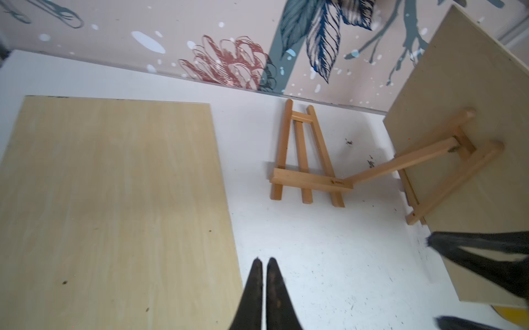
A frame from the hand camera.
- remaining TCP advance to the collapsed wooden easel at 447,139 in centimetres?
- The axial distance from the jaws to the collapsed wooden easel at 447,139 is 26 cm.
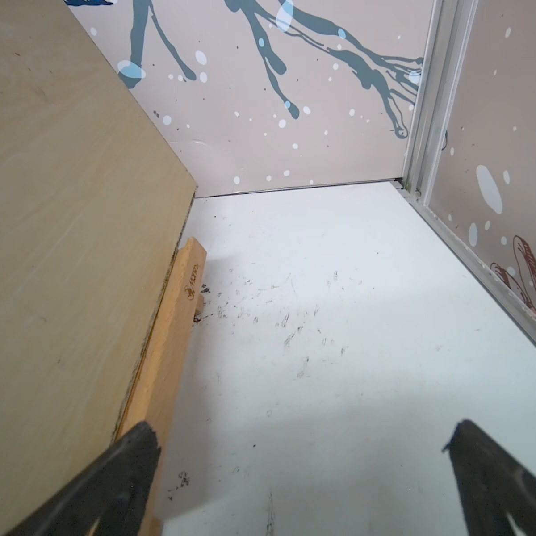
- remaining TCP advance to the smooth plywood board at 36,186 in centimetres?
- The axial distance from the jaws to the smooth plywood board at 36,186 is 9 cm.
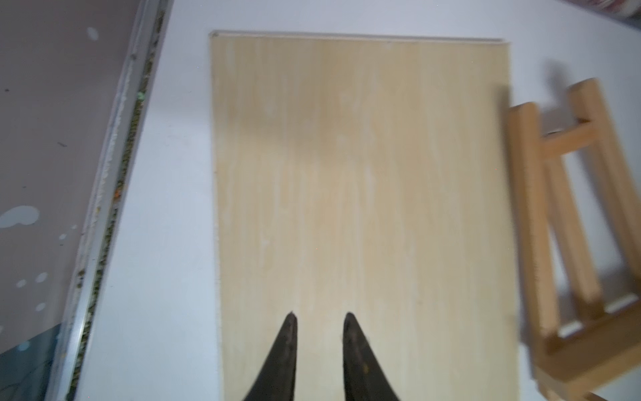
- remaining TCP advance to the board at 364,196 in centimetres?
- The axial distance from the jaws to the board at 364,196 is 14 cm.
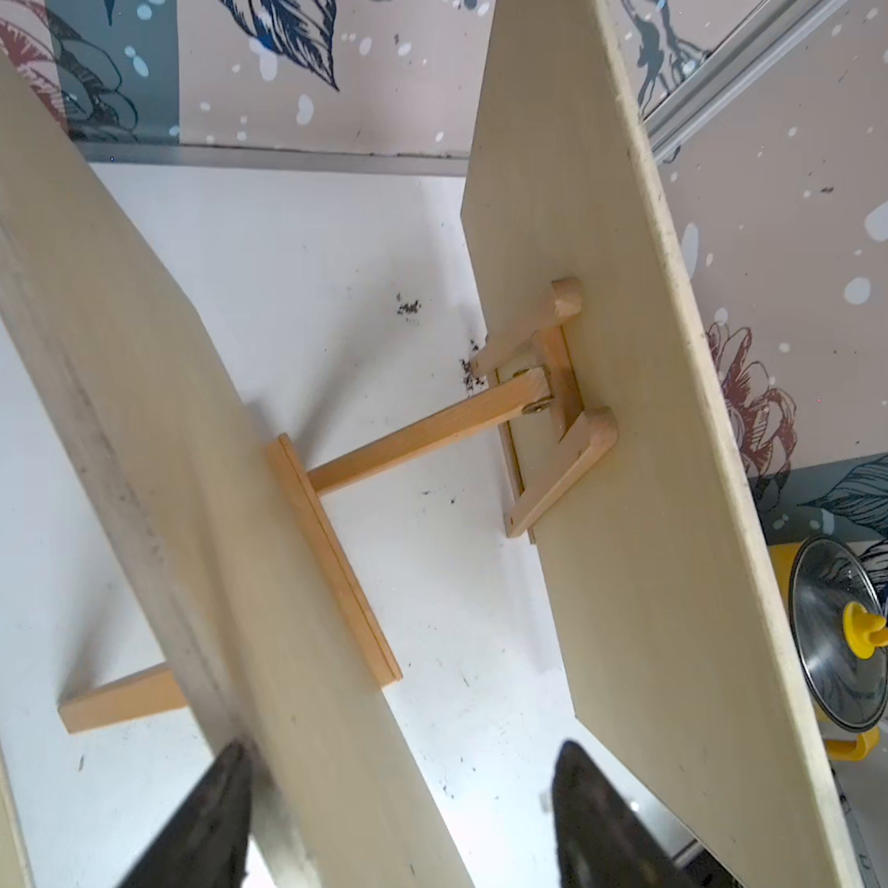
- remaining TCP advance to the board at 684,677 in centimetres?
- The axial distance from the jaws to the board at 684,677 is 12 cm.
